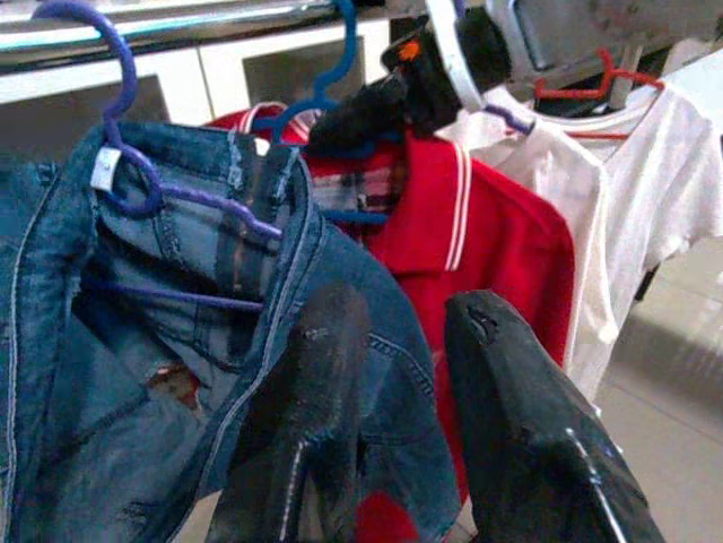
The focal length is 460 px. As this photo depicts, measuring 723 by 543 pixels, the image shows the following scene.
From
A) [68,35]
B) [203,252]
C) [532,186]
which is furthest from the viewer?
[532,186]

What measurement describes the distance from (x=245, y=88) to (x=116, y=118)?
0.525 m

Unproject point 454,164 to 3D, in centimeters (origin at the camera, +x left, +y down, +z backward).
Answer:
(-6.1, -7.2, -31.7)

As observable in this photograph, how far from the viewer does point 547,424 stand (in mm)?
60

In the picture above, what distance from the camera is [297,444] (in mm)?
59

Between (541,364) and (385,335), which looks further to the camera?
(385,335)

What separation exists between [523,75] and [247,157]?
0.165 meters

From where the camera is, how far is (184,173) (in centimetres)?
26.2

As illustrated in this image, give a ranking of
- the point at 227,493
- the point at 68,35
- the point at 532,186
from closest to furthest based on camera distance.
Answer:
1. the point at 227,493
2. the point at 68,35
3. the point at 532,186

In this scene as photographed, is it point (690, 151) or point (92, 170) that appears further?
point (690, 151)

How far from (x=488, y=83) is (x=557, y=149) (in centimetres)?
15.1

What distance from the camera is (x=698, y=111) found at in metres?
0.542

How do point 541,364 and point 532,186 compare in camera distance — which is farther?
point 532,186

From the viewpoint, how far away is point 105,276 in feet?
0.964

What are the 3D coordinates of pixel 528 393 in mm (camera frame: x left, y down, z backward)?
(-23, 17, -65)

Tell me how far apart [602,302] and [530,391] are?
0.465m

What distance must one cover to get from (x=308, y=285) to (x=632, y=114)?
0.502 m

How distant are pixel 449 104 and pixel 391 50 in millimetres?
50

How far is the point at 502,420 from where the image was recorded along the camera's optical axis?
2.57 inches

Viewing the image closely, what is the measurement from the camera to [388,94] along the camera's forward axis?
0.877 ft

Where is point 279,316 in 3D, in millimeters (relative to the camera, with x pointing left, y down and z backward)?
(48, 26, -260)

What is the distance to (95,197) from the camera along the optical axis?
0.252m

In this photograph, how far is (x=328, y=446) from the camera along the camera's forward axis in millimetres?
61
